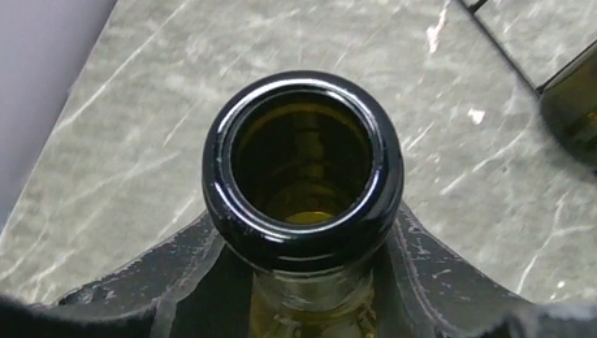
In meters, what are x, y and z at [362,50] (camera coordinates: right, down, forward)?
(0.053, -0.098, 0.456)

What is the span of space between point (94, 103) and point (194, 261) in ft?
1.334

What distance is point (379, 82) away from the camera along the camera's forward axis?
1.460ft

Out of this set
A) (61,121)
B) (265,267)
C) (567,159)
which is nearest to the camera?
(265,267)

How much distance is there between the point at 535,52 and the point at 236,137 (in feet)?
1.299

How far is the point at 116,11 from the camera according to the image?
0.498 m

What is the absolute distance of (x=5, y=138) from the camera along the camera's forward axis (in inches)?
18.18

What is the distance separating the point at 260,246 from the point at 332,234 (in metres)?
0.012

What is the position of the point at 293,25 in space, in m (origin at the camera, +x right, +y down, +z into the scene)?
(-0.004, -0.122, 0.471)

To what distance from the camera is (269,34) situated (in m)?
0.471

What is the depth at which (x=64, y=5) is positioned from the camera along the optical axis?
48.3 centimetres

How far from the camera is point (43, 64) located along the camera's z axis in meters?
0.477

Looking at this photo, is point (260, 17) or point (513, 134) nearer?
point (513, 134)

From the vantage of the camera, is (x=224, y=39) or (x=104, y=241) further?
(x=224, y=39)

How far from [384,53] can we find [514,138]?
4.87 inches

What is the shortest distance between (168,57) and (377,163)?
40.0 cm

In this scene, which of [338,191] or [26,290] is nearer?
[338,191]

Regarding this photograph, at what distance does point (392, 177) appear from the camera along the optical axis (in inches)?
4.08

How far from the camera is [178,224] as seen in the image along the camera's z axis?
16.83 inches

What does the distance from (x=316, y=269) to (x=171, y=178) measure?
0.364 m

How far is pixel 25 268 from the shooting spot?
1.416 feet

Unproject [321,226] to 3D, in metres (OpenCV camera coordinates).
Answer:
(0.004, 0.010, 0.097)

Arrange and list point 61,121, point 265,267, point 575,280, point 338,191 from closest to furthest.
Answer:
point 265,267 → point 338,191 → point 575,280 → point 61,121
